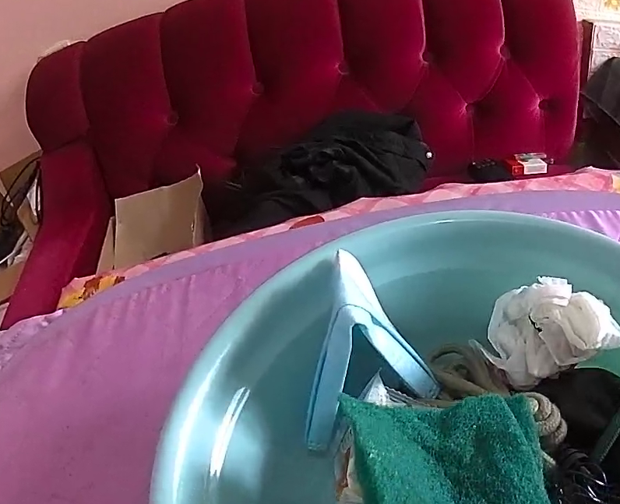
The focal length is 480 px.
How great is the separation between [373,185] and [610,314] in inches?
26.13

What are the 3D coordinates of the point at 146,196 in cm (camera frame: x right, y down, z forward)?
(-35.6, -13.4, 100.8)

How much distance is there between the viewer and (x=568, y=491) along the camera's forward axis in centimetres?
16.1

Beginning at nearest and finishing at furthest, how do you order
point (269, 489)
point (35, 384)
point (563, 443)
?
point (563, 443) < point (269, 489) < point (35, 384)

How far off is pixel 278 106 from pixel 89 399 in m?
0.789

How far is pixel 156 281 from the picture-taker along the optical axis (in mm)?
398

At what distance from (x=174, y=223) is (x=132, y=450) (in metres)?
0.723

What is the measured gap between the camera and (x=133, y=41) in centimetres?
93.2

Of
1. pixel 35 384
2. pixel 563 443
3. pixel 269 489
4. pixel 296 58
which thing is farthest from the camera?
pixel 296 58

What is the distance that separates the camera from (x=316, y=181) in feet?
2.847

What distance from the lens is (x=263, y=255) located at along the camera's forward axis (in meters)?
0.394

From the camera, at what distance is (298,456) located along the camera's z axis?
0.761 ft

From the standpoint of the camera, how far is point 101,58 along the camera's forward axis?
93.5cm

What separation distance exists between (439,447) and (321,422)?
76 mm

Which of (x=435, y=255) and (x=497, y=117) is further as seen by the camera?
(x=497, y=117)

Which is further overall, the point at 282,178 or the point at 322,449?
the point at 282,178

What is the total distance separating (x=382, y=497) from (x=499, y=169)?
3.330 feet

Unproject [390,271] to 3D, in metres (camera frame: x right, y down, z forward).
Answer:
(0.042, 0.010, 0.248)

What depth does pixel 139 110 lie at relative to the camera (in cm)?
97.1

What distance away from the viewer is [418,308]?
0.253 m

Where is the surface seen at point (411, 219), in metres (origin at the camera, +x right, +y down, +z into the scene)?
(0.052, -0.018, 0.248)

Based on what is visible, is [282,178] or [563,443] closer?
[563,443]

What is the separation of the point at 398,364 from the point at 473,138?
0.942m
